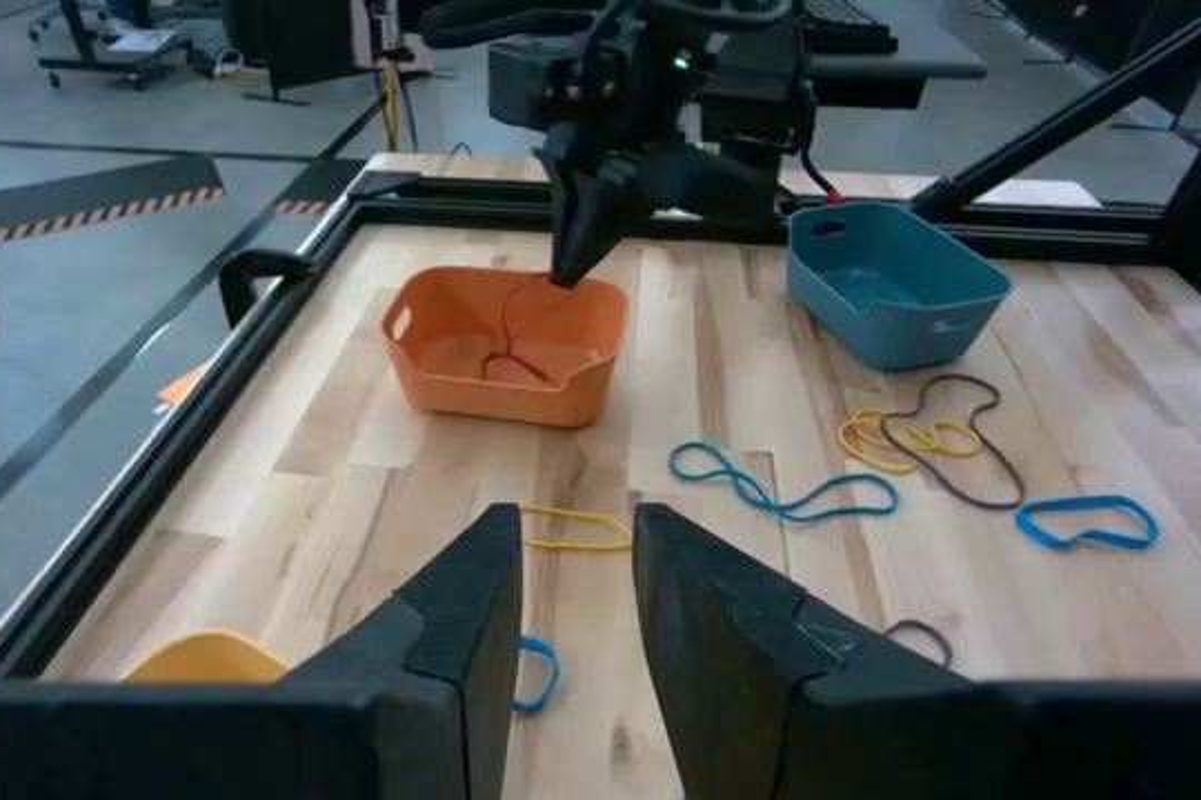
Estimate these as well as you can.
Input: With the gripper at the image centre, which of its sides is less likely to bump the teal basket at column 866, row 258, left or right? Format: JSON
Output: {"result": "left"}
Input: To get the teal basket at column 866, row 258 more centred, should the arm rotate the camera a bit left? Format: JSON
Output: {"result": "no"}
